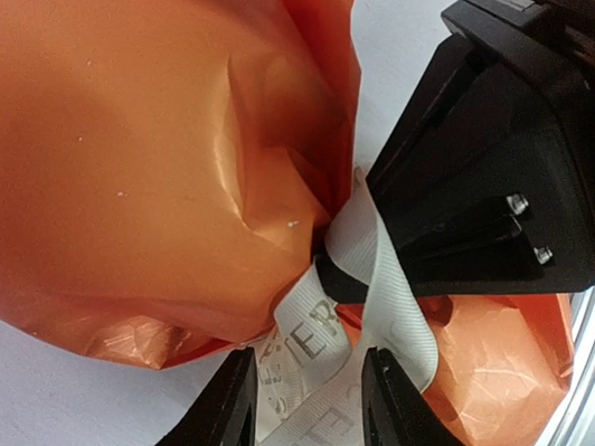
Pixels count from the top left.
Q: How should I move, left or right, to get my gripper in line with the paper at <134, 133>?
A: left
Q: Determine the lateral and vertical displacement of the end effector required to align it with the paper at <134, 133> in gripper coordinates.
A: 38 mm to the left, 63 mm up
